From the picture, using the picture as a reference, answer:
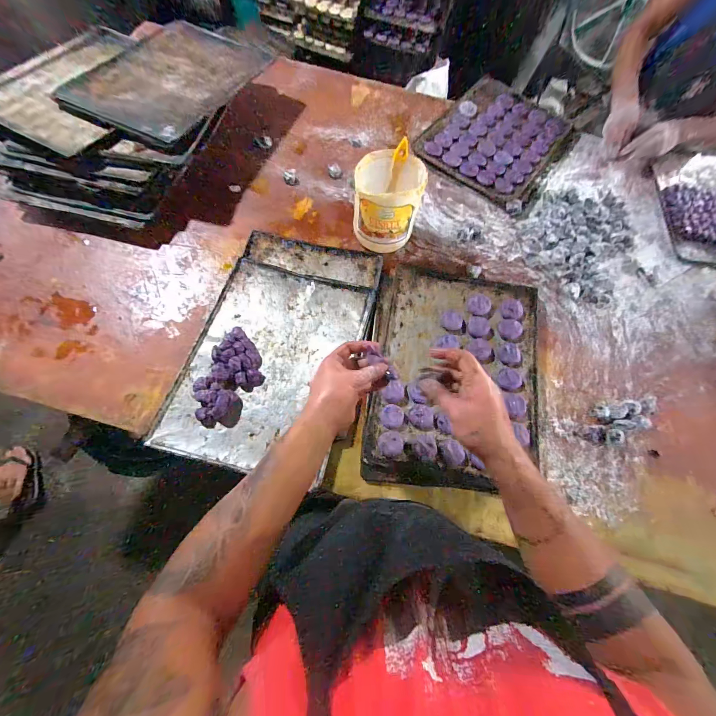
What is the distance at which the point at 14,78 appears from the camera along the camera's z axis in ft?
2.378

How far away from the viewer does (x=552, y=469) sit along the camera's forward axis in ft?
2.017

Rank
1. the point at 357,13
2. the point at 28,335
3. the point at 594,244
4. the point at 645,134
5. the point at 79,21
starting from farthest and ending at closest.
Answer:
the point at 79,21
the point at 357,13
the point at 645,134
the point at 594,244
the point at 28,335

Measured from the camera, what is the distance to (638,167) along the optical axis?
3.131 ft

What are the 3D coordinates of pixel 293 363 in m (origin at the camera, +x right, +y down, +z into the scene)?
(-0.136, 0.011, 0.658)

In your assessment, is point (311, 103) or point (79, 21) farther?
point (79, 21)

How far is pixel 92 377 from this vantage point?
0.668 meters

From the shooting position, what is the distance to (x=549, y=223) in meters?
0.818

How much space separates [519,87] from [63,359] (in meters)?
2.231

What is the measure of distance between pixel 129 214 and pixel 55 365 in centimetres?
36.6

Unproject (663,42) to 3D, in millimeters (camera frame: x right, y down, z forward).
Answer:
(865, -895, 887)

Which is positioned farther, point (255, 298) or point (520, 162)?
point (520, 162)

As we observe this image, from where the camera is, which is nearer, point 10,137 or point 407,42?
point 10,137

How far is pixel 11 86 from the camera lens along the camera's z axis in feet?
2.370

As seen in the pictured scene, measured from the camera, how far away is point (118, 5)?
69.69 inches

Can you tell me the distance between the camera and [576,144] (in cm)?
99.0

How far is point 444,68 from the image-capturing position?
149.3 centimetres

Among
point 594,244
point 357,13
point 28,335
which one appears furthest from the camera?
point 357,13

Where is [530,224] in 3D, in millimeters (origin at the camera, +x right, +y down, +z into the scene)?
(458, -354, 829)

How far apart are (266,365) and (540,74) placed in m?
1.999

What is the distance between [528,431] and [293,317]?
54.3 centimetres

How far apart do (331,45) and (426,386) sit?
74.46 inches

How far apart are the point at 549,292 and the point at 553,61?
1.548 meters
